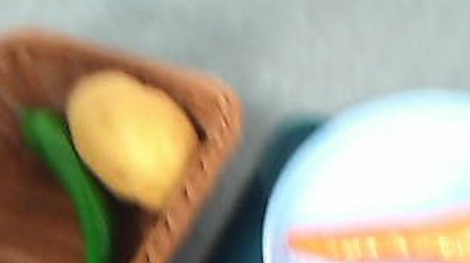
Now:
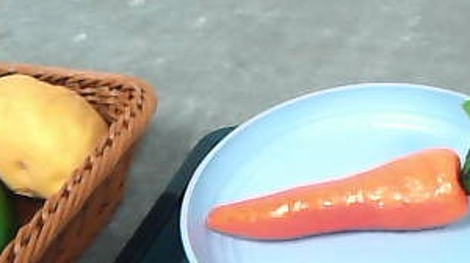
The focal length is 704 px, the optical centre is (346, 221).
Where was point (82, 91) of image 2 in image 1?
[172, 92]
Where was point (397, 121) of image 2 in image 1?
[468, 141]
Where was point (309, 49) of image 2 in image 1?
[387, 14]
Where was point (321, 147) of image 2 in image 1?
[393, 162]
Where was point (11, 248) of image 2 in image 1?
out of view
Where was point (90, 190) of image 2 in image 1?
[185, 223]
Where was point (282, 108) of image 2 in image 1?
[359, 120]
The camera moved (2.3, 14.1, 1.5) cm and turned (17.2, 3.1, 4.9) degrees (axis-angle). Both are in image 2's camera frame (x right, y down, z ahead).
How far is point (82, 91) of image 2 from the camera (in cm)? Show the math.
Match in image 1: (172, 92)
Lens distortion: small
Without the rotation = (172, 92) rotated by (-17.2, -3.1, -4.9) degrees = (131, 322)
Disparity in y = 322 − 91 = 231 px
Pixels from centre = 322 − 221 = 101 px
Depth = (focal length × move down − pixels from centre × move ahead) / disparity = (704 × 14.1 − 101 × 1.5) / 231 = (9926.4 − 151.5) / 231 = 9774.9 / 231 = 42.3 cm
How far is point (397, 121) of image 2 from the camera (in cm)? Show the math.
Match in image 1: (468, 141)
Lens distortion: small
Without the rotation = (468, 141) rotated by (-17.2, -3.1, -4.9) degrees = (432, 345)
Disparity in y = 345 − 121 = 224 px
Pixels from centre = 345 − 221 = 124 px
Depth = (focal length × move down − pixels from centre × move ahead) / disparity = (704 × 14.1 − 124 × 1.5) / 224 = (9926.4 − 186) / 224 = 9740.4 / 224 = 43.5 cm
